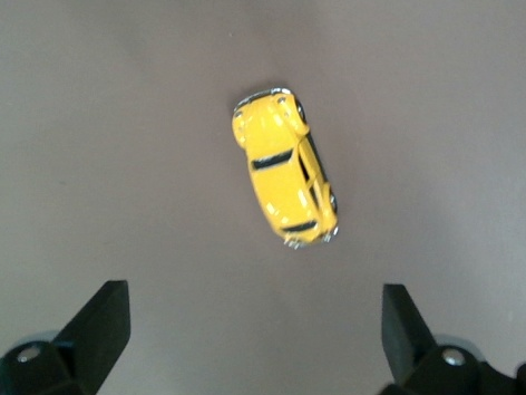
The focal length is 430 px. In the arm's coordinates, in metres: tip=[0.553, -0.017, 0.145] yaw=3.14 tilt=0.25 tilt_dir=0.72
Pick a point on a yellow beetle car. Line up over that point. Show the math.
Yellow beetle car: at (291, 184)
Spot straight below the gripper: (302, 180)
Error right in the picture ≈ -0.007 m
Error up in the picture ≈ -0.003 m
Picture right, in the arm's axes = (cos(yaw), sin(yaw)) = (cos(3.14), sin(3.14)) = (-1.000, 0.002)
Picture up, in the arm's axes = (-sin(yaw), cos(yaw)) = (-0.002, -1.000)
Move = error right · picture right + error up · picture up = -0.007 · (-1.000, 0.002) + (-0.003) · (-0.002, -1.000) = (0.007, 0.003) m
Goal = tip + move = (0.553, -0.017) + (0.007, 0.003) = (0.560, -0.014) m
Distance to move = √(0.007² + 0.003²) = 0.008 m
Lined up before moving (within 0.02 m)? 0.008 < 0.02, so yes
